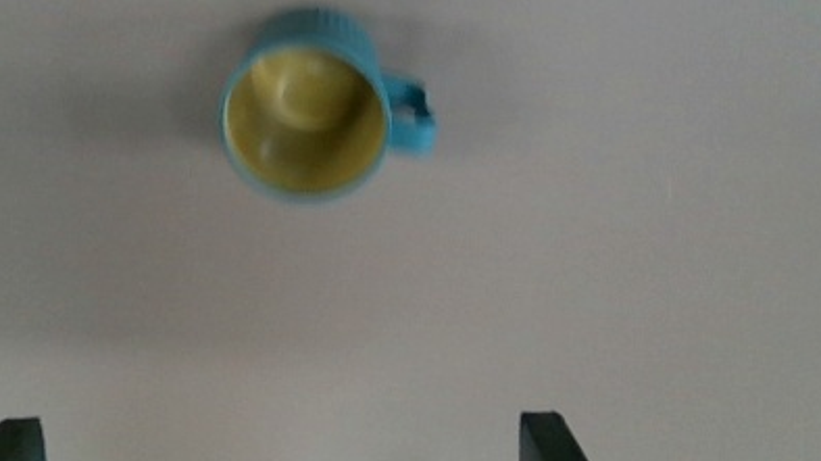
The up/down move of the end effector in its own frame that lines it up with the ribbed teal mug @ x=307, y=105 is 4 cm up.
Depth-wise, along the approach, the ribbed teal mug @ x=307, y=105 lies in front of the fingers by 32 cm.
